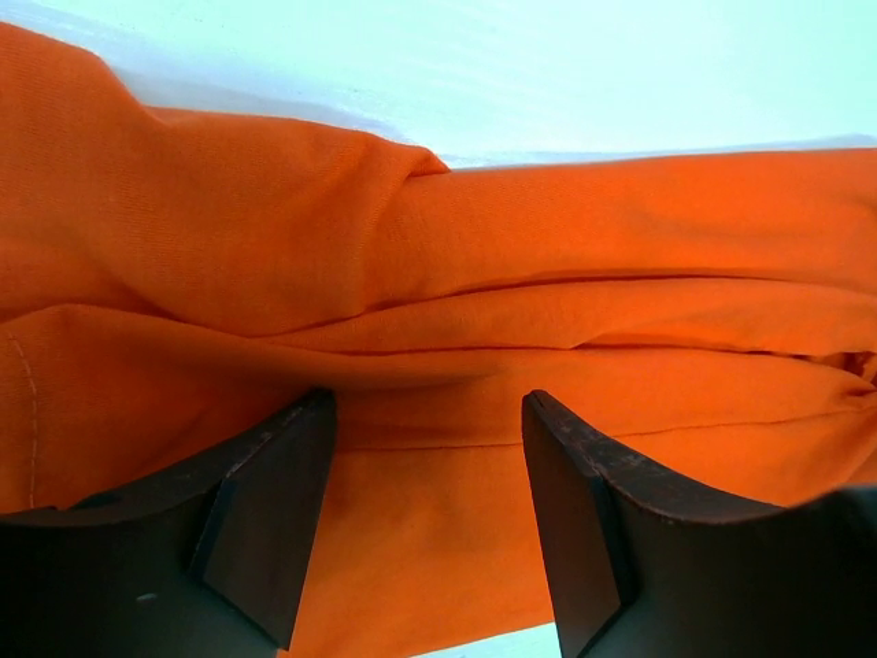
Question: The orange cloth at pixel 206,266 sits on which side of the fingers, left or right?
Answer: Horizontally, the orange cloth at pixel 206,266 is offset from the gripper to the left.

